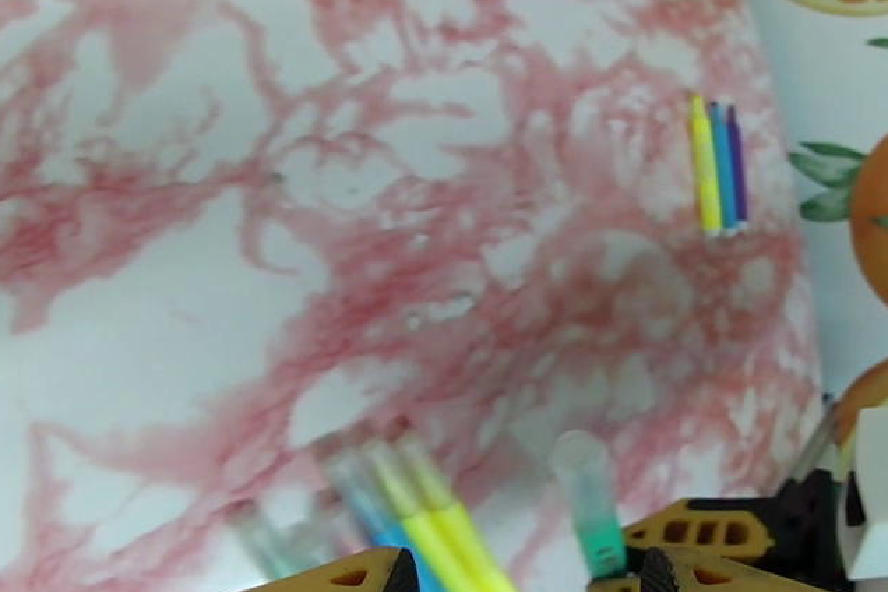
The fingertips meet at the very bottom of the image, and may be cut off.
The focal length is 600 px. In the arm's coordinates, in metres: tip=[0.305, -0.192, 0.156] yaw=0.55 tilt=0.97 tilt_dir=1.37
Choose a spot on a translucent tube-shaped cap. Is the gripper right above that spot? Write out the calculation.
Translucent tube-shaped cap: at (429, 479)
Where the gripper would land: (246, 462)
Offset right in the picture ≈ 0.079 m
Offset up in the picture ≈ -0.009 m
Picture right, in the arm's axes = (cos(yaw), sin(yaw)) = (cos(0.55), sin(0.55)) = (0.853, 0.523)
Picture up, in the arm's axes = (-sin(yaw), cos(yaw)) = (-0.523, 0.853)
Move = offset right × picture right + offset up × picture up = 0.079 × (0.853, 0.523) + (-0.009) × (-0.523, 0.853) = (0.072, 0.034) m
Goal = tip + move = (0.305, -0.192) + (0.072, 0.034) = (0.377, -0.158) m
Distance to move = √(0.072² + 0.034²) = 0.080 m
Lined up (within 0.02 m)? 0.080 ≥ 0.02, so no
